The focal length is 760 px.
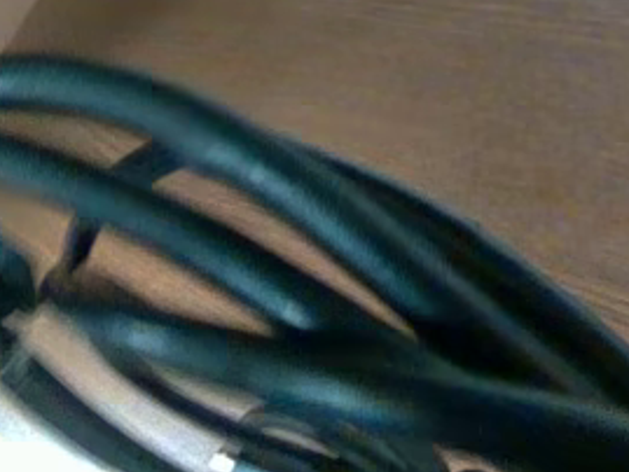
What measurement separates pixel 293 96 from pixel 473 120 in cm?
14.7

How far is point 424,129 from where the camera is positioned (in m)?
0.50

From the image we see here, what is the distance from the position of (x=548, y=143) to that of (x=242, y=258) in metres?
0.39

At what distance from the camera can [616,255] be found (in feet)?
1.32

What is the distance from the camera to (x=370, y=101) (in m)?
0.53

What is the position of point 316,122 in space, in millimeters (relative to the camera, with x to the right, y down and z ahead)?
(0, -80, 551)

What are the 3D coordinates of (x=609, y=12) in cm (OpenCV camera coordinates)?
(16.0, -12.5, 46.7)

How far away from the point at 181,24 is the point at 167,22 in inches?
1.05

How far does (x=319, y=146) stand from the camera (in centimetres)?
53.9

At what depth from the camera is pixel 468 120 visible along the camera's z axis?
1.585ft

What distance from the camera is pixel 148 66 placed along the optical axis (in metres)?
0.70

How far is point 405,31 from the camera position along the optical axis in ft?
1.78

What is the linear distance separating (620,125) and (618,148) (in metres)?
0.01

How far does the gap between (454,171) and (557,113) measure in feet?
0.20

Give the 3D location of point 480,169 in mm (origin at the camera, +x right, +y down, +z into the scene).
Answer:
(91, -38, 463)

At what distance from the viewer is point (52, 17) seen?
2.834ft

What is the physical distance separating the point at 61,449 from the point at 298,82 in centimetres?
32.5

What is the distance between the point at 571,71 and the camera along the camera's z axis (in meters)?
0.46
